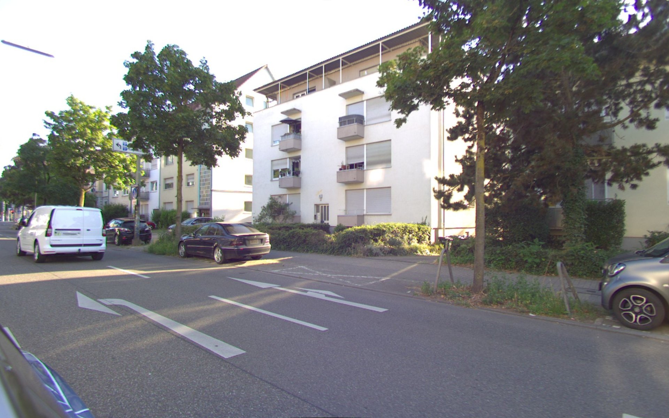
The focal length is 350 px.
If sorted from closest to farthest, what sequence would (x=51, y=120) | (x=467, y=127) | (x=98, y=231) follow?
(x=98, y=231) < (x=467, y=127) < (x=51, y=120)

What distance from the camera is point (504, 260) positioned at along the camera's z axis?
9845 millimetres

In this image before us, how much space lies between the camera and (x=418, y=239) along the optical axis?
18.8 meters

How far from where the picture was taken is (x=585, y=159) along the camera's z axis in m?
10.0

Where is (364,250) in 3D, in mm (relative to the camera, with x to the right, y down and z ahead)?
(1366, 1636, 13566)

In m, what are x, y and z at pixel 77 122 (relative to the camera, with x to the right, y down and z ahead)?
(-18.55, -6.13, 25.57)

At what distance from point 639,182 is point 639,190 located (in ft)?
6.96

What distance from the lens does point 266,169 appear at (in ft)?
94.8

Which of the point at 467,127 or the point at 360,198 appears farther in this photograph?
the point at 360,198

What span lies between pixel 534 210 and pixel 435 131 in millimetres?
8077

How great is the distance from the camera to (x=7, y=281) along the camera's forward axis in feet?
25.7

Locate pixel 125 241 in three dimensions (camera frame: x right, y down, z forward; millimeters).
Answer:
(-11392, 1842, 19454)

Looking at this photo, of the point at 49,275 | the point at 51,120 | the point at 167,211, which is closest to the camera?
the point at 49,275

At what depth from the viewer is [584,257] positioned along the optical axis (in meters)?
8.78

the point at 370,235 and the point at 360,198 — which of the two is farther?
the point at 360,198

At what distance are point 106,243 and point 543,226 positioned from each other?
15558 millimetres

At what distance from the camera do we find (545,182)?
456 inches

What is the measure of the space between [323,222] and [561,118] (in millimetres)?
17119

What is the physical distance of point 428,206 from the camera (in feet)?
63.2

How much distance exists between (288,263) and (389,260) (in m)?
3.51

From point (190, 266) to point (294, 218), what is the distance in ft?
49.4

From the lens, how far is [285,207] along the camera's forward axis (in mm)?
27014

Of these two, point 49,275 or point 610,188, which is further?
point 610,188
